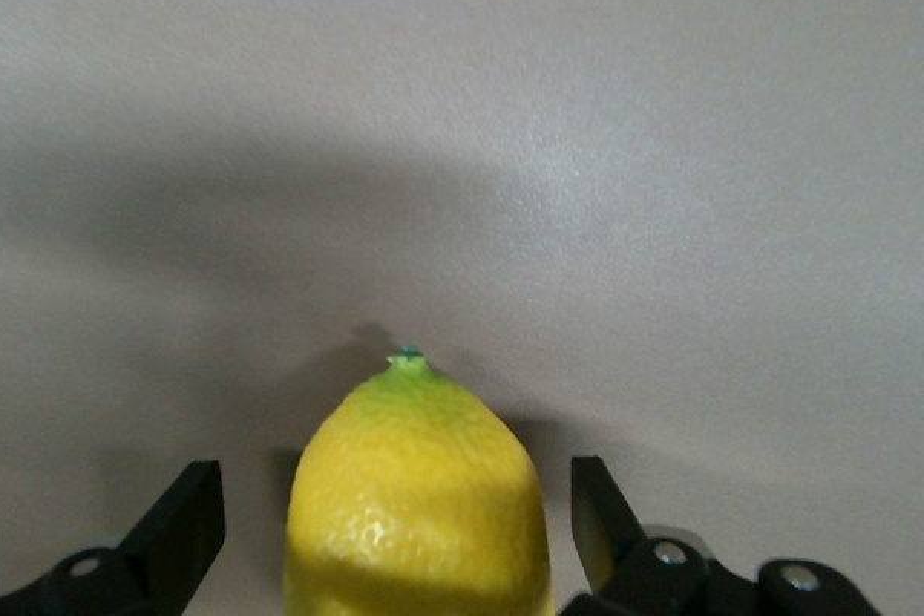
Question: How far left or right of the fingertips is the lemon?
Answer: Right: 0.6 cm

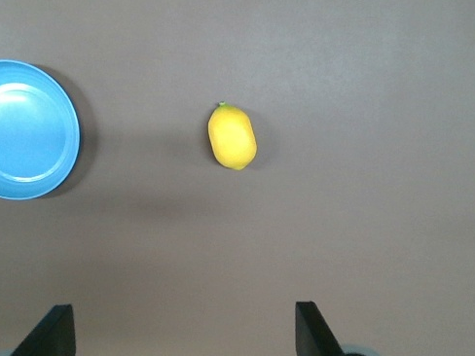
Question: How far left or right of the fingertips is the lemon?
Answer: Right: 3.9 cm

